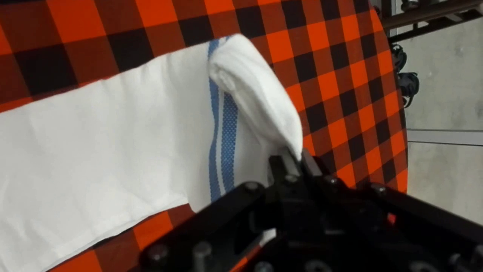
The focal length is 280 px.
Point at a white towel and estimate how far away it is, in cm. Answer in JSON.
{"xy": [138, 144], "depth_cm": 28.8}
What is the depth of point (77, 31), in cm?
27.0
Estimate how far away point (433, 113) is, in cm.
217.3
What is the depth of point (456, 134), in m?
1.653
